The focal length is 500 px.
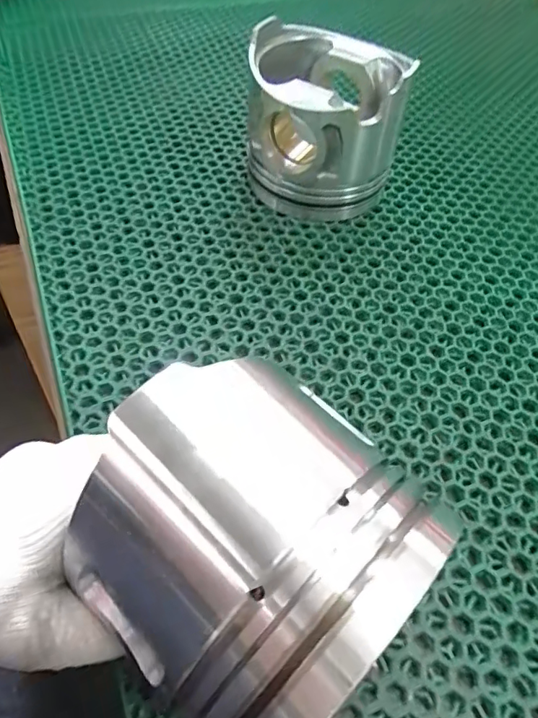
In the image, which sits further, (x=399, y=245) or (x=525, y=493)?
(x=399, y=245)

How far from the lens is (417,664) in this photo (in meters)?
0.219

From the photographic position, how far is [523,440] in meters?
0.282

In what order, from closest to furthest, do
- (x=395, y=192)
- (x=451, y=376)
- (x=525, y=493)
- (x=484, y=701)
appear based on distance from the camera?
(x=484, y=701) → (x=525, y=493) → (x=451, y=376) → (x=395, y=192)

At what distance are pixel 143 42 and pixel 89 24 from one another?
58 millimetres

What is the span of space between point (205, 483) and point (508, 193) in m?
0.473

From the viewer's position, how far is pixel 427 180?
50.8 cm

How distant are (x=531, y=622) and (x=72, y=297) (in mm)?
313

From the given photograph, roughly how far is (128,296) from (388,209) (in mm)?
210

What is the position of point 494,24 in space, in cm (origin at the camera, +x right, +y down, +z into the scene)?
(29.2, -43.4, 64.7)

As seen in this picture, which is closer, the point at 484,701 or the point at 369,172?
the point at 484,701

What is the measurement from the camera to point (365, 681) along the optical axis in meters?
0.215

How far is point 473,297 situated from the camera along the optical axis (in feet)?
1.124

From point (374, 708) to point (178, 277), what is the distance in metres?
0.265

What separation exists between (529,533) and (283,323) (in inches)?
7.10

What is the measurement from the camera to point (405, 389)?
0.298 meters

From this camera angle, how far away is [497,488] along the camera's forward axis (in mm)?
265

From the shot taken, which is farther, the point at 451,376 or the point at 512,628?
the point at 451,376

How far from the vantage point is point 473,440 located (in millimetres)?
281

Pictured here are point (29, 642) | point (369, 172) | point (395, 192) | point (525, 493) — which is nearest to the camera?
point (29, 642)

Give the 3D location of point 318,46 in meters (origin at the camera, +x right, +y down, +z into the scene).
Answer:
(0.037, -0.231, 0.369)

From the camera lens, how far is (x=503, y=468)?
272 mm

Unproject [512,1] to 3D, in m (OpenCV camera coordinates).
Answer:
(0.320, -0.470, 0.656)
